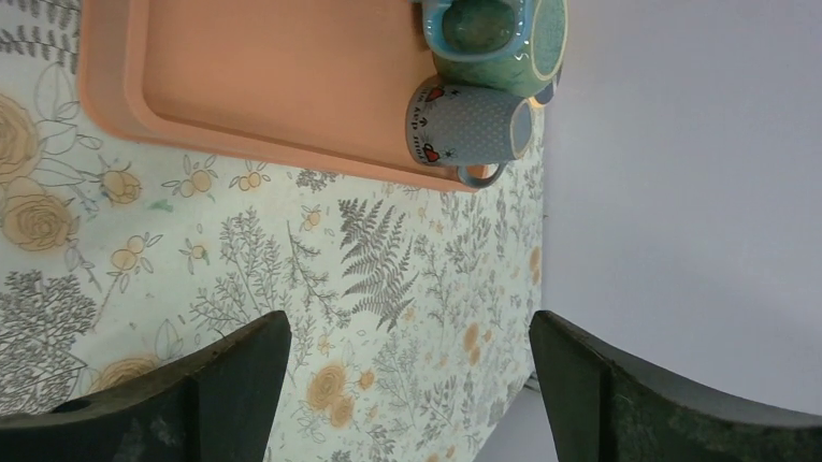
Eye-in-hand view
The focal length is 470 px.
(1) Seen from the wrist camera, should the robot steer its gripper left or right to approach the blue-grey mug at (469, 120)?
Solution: right
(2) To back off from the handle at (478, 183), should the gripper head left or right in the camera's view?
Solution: left
